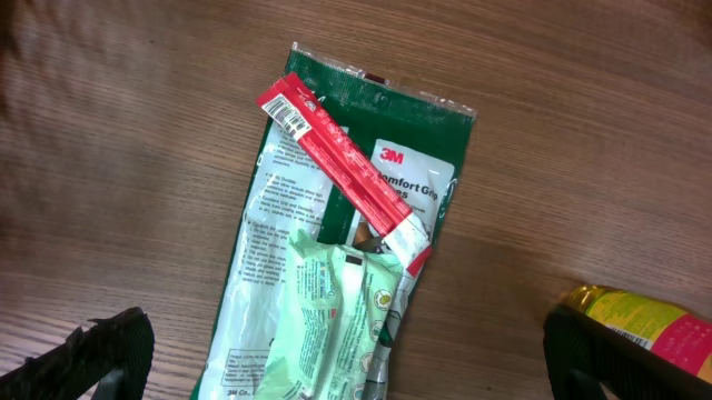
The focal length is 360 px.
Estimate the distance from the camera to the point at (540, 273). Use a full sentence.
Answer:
The point at (540, 273) has a depth from the camera of 0.276 m.
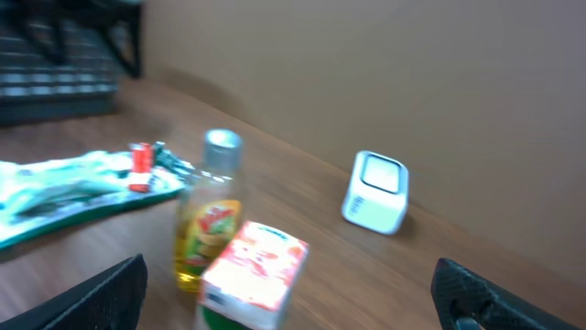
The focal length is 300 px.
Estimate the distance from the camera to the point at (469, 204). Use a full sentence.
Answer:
The point at (469, 204) has a depth from the camera of 0.551 m.
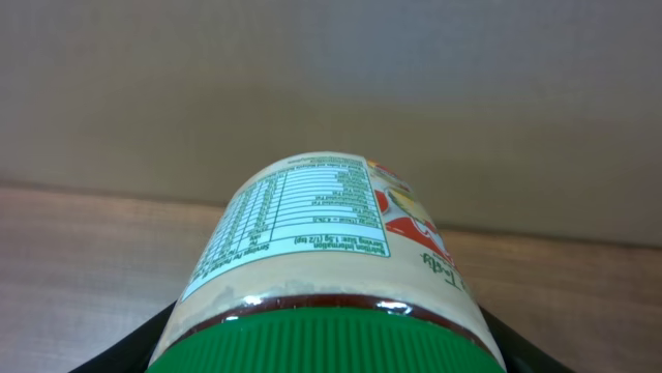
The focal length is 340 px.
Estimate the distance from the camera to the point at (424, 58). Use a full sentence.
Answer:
The point at (424, 58) has a depth from the camera of 0.167 m.
